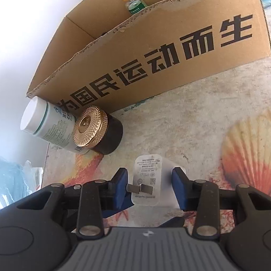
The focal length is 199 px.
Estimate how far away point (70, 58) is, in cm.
33.9
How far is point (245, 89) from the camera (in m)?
0.19
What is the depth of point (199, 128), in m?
0.20
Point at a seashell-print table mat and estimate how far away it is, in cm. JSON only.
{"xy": [264, 149], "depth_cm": 15.5}
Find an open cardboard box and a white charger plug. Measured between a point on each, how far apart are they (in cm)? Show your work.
Open cardboard box: at (171, 43), depth ≈ 17.5 cm
White charger plug: at (148, 176), depth ≈ 14.0 cm
Offset across the image ≈ 11.7 cm
Depth offset = 17.5 − 14.0 = 3.5 cm
Total distance = √(offset across the image² + depth offset²) = √(11.7² + 3.5²) = 12.2 cm
